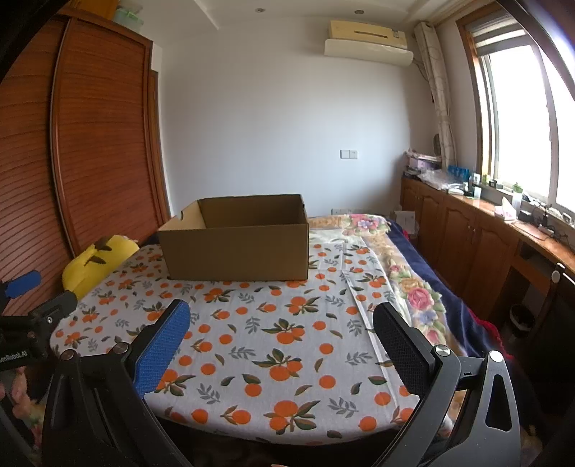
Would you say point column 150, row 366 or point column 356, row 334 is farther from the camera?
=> point column 356, row 334
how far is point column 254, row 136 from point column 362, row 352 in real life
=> about 207.3 cm
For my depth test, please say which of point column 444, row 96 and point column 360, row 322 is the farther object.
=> point column 444, row 96
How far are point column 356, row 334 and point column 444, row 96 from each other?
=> about 219.4 cm
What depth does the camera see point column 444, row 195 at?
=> about 130.8 cm
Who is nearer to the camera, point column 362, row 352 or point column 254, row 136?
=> point column 362, row 352
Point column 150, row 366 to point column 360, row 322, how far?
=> about 32.4 cm
